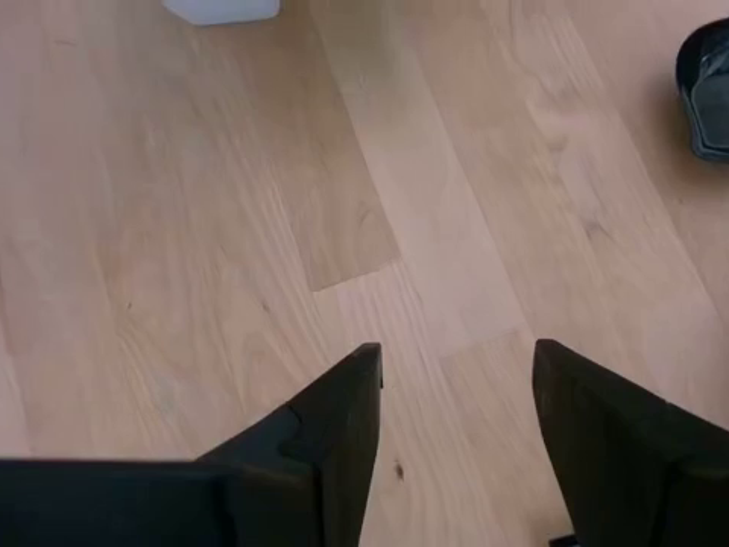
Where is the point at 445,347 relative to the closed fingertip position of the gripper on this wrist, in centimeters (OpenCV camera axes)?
(1.9, 1.6, 12.5)

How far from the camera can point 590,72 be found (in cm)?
26.6

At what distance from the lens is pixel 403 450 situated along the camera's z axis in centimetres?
22.2

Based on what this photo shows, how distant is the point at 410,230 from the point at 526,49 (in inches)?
5.01

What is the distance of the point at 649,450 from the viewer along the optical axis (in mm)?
60

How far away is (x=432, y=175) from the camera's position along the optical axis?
25.5 cm

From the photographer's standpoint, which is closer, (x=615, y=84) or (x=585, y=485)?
(x=585, y=485)

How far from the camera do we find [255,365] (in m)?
0.235

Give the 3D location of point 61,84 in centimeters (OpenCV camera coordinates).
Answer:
(-16.2, -10.2, 27.7)

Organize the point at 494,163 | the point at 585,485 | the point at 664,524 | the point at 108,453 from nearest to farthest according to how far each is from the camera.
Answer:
1. the point at 664,524
2. the point at 585,485
3. the point at 108,453
4. the point at 494,163

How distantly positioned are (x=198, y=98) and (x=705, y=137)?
0.861 feet

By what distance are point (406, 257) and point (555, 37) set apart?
0.157 metres

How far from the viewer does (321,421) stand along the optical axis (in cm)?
6.9

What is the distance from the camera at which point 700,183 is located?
9.71 inches

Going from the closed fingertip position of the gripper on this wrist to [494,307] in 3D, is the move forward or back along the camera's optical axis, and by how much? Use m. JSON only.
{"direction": "forward", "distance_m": 0.129}

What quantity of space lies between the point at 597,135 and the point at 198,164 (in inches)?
8.38

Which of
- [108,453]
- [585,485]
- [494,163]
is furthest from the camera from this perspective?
[494,163]

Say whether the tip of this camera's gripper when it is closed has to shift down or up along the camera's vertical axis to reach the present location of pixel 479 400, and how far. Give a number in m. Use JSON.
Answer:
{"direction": "down", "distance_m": 0.040}

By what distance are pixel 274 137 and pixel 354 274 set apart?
0.086 metres

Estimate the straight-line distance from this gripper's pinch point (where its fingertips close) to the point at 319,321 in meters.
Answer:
0.137

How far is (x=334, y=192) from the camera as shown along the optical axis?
10.04 inches

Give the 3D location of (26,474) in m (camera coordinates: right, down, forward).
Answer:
(-0.024, 0.014, 0.037)

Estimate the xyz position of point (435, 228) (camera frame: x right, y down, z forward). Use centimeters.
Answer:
(3.6, -2.3, 24.8)

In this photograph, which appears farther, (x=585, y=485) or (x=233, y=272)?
(x=233, y=272)

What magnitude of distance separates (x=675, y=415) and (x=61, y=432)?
0.822 ft

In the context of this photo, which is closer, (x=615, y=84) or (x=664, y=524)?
(x=664, y=524)

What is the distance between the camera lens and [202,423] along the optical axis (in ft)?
0.754
